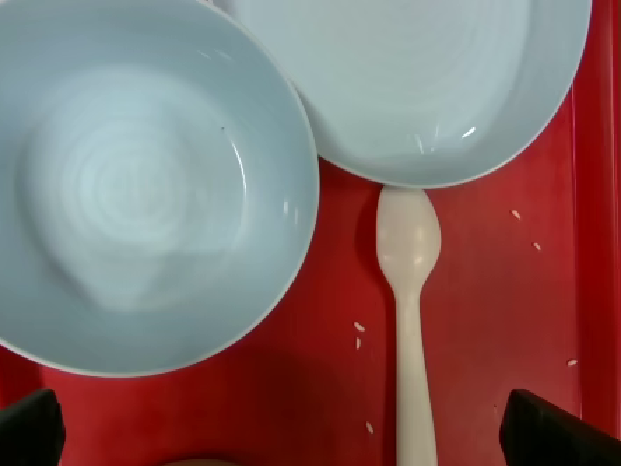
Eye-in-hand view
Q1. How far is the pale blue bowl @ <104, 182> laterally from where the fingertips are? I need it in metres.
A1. 0.070 metres to the left, more or less.

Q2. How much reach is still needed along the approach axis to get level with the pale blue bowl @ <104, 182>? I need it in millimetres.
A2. About 99 millimetres.

